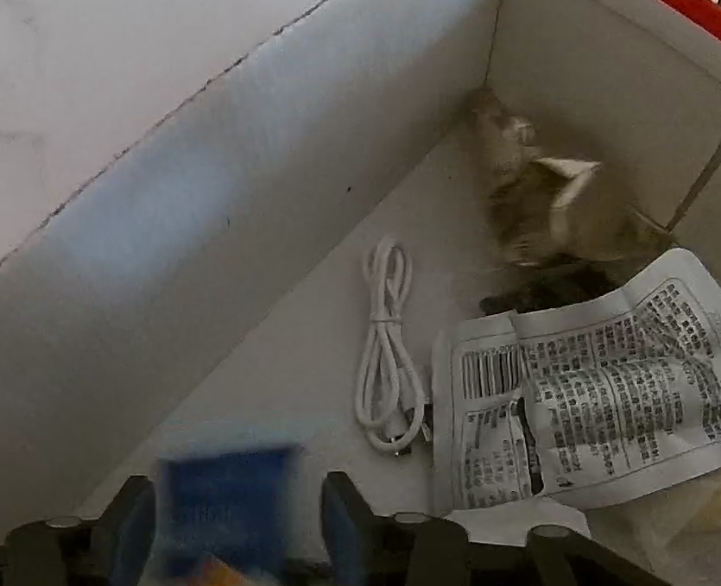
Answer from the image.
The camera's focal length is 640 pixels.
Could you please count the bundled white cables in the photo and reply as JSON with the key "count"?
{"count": 1}
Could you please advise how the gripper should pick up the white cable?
Grip it gently around the middle of the bundle, where it is tied together, so that the loops stay neat.
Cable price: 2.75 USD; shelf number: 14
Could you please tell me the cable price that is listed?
The listed cable price is 2.75 USD.
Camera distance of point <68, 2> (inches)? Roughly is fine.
Point <68, 2> sits about 13 inches away.
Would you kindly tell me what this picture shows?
It shows the inside of a pale open box holding a bundled white cable, a crumpled printed wrapper, a shiny brownish crinkled item and a blurry blue item near the dark gripper fingers.
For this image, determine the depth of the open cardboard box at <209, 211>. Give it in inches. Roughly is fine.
Roughly 6 inches.
